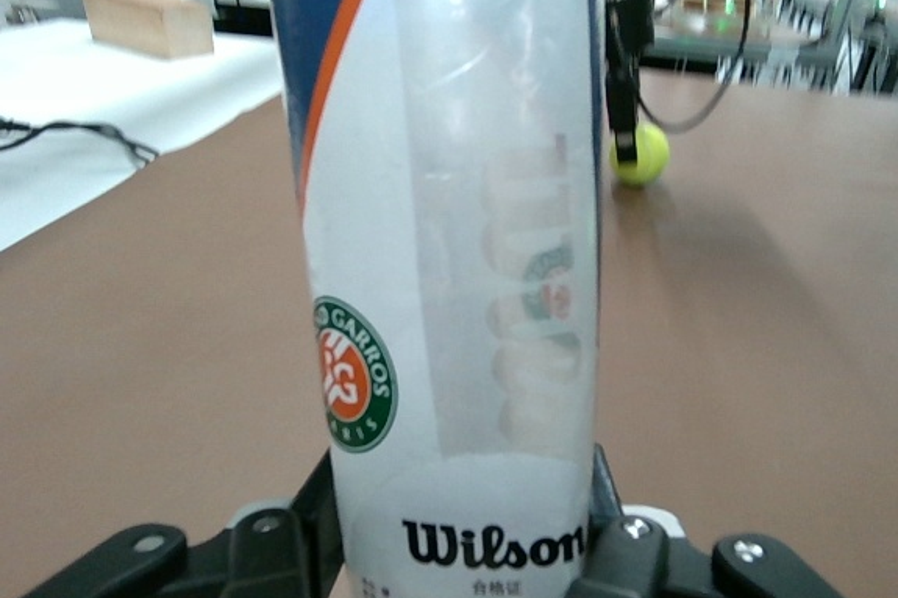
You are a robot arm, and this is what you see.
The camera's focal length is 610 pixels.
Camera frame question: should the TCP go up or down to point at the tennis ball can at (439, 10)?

up

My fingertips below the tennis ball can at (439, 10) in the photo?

yes

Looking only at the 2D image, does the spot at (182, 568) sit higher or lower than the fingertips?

lower

